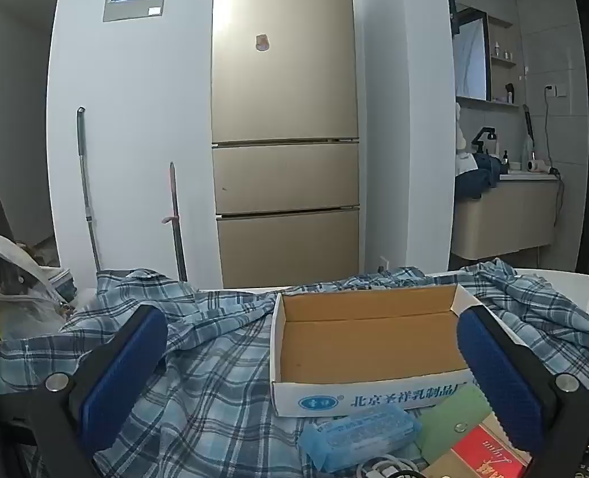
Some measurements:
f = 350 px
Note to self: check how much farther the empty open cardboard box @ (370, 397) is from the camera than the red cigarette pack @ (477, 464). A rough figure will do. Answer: Estimated 4in.
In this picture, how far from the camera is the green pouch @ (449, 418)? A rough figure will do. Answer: Close to 9in.
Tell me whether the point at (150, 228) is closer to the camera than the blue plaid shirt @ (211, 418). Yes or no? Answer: no
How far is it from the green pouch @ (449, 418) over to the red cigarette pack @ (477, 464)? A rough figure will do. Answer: 3in or so.
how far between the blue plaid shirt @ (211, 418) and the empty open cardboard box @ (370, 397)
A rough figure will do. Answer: Just about 5in.
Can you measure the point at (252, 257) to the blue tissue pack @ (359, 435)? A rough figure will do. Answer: 42in or so.
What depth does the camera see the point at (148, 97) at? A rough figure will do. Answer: Roughly 58in from the viewpoint.
